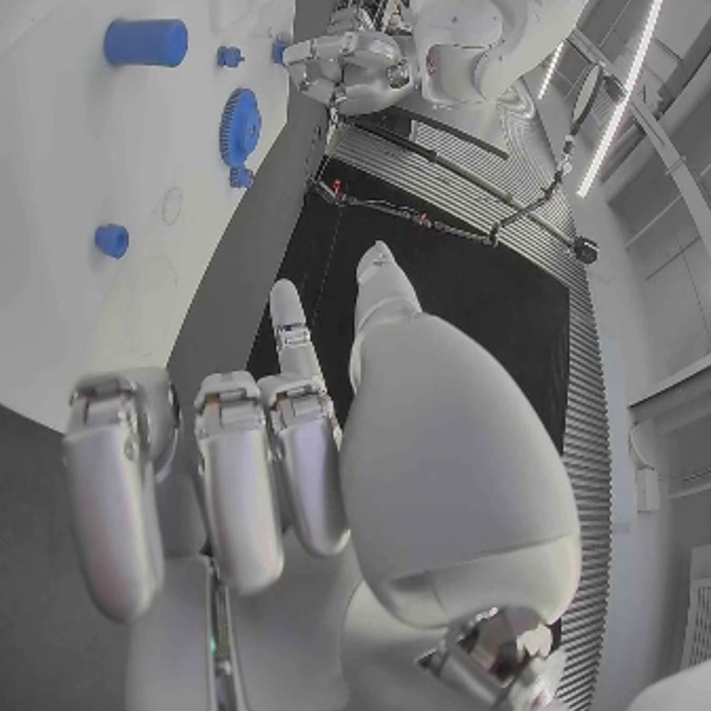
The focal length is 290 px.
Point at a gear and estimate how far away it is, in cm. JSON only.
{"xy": [243, 123], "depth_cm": 22.0}
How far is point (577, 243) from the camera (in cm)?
91.8
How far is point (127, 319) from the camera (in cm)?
15.8
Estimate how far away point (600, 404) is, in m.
1.035
